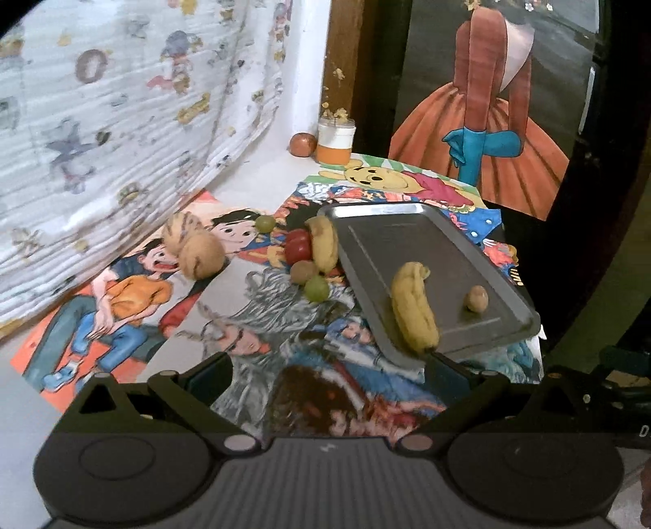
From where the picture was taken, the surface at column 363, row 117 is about 82.6 centimetres away.
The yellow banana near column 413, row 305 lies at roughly 26.5 centimetres from the camera.
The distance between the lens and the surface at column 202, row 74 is 29.7 centimetres.
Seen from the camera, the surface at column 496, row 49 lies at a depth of 57.4 centimetres.
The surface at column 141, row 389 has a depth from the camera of 7.8 centimetres.
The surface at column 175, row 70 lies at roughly 25.4 centimetres from the camera.
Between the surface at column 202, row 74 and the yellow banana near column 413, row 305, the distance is 37.8 centimetres.
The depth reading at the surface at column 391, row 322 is 28.8 centimetres.
